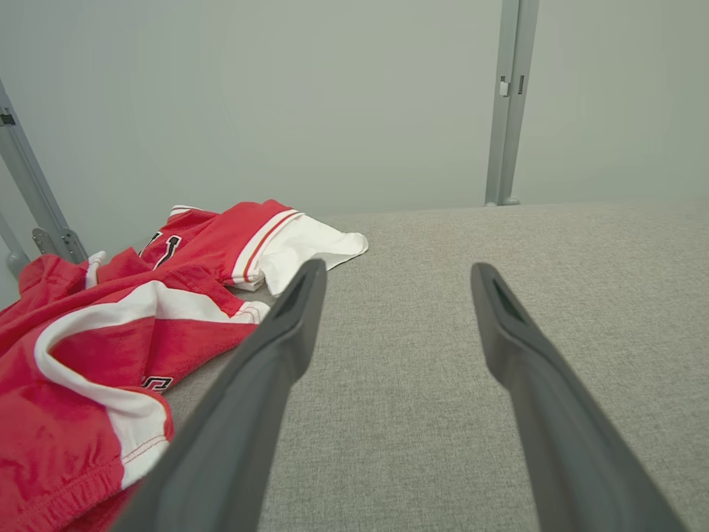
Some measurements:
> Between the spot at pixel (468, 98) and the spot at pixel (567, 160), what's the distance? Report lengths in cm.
Roughly 26.5 cm.
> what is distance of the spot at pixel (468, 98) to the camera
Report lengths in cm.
Roughly 65.9 cm.
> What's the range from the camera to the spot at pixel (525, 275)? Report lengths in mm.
Roughly 312 mm.
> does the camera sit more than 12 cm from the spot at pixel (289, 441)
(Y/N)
Y.
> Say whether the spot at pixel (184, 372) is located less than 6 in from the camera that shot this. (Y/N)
N.
